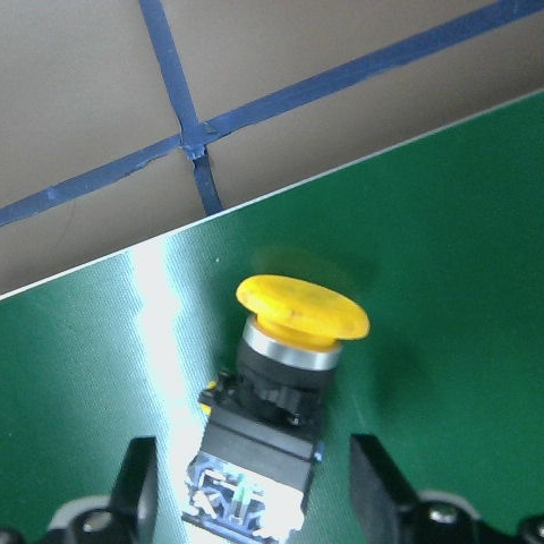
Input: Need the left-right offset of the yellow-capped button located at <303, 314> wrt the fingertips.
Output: To line the gripper up with the yellow-capped button located at <303, 314>, it needs to move 1.4 centimetres right.
